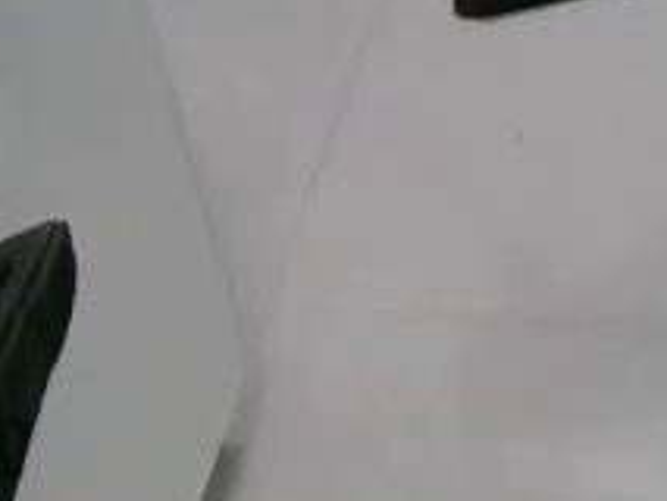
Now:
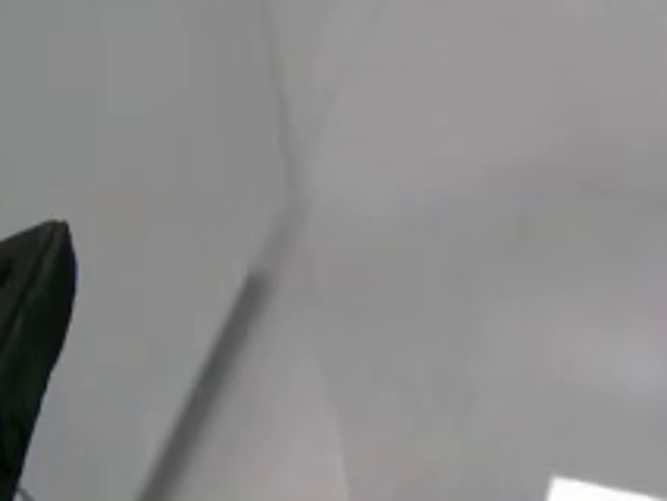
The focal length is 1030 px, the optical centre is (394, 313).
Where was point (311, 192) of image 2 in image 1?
[277, 365]
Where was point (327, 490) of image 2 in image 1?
out of view
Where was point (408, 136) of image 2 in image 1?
[360, 301]
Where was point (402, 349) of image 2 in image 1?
[379, 499]
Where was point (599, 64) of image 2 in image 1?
[524, 211]
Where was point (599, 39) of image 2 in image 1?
[521, 189]
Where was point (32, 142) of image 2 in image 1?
hidden
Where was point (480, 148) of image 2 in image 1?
[427, 303]
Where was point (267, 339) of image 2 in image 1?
out of view
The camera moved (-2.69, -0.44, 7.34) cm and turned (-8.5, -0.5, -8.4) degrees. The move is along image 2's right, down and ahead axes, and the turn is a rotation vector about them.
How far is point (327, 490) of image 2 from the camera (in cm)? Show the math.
In image 1: out of view, so can't triangulate
Estimated depth ≈ 85.6 cm
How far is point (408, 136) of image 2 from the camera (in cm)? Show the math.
In image 1: (360, 301)
Lens distortion: small
Without the rotation = (360, 301) rotated by (8.5, 0.5, 8.4) degrees = (382, 143)
Disparity in x = 382 - 408 = -26 px
Pixels from centre = 382 - 394 = -12 px
Depth = (focal length × move right - pixels from centre × move ahead) / disparity = (1030 × (-2.69) - (-12) × 7.34) / (-26) = (-2770.7 - (-88.08)) / (-26) = -2682.62 / (-26) = 103.2 cm
